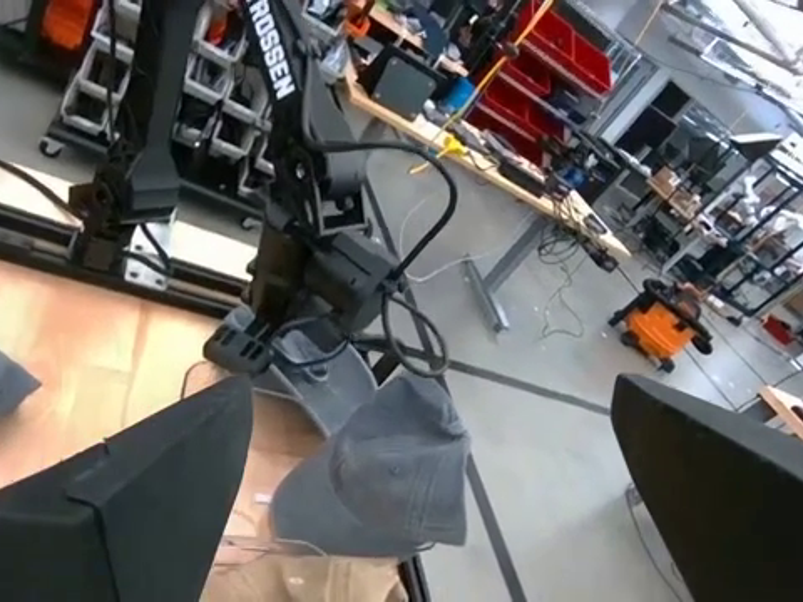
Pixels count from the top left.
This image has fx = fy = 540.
the hat located at (368,500) left-right relation to gripper:
left
finger alignment to the cloth located at (276,577):
79 millimeters to the left and 248 millimeters down
Up/down (gripper camera) from the gripper's centerline to the hat located at (368,500):
down
end effector to the cloth located at (276,577) axial:
181 millimeters
